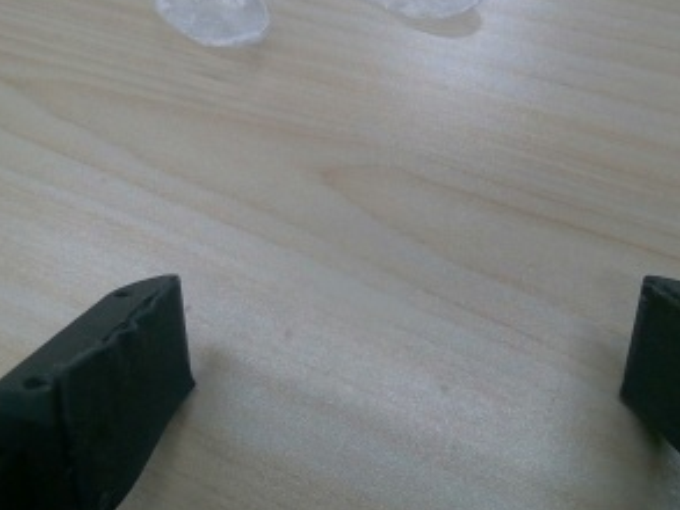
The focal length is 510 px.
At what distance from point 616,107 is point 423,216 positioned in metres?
0.065

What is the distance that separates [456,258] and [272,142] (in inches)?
2.20

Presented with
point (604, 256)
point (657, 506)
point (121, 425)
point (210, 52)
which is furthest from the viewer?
point (210, 52)

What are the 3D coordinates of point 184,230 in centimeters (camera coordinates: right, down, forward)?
(-3.6, -0.6, 11.9)

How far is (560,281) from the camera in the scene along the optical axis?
0.364 feet

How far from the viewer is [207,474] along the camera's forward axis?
0.094 meters

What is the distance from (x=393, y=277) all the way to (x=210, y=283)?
0.133ft

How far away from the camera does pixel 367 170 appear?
0.417 ft

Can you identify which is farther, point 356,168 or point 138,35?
point 138,35

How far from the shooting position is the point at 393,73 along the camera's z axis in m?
0.143

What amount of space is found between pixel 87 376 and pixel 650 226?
12.1 cm

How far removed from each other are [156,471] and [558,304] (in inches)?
3.47

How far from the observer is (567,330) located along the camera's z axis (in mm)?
105

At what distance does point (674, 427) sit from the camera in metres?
0.074

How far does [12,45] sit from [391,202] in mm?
123

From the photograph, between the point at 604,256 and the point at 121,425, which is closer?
the point at 121,425

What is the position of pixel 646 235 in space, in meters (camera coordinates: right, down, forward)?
(0.072, -0.005, 0.116)

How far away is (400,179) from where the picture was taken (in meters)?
0.125

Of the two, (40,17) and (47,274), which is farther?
(40,17)

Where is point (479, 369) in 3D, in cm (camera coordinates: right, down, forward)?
(2.9, 2.4, 10.2)

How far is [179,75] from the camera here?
0.145m

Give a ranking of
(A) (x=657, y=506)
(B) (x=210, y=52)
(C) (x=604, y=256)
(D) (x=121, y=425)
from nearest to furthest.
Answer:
1. (D) (x=121, y=425)
2. (A) (x=657, y=506)
3. (C) (x=604, y=256)
4. (B) (x=210, y=52)

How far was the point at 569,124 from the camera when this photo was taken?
0.133 metres
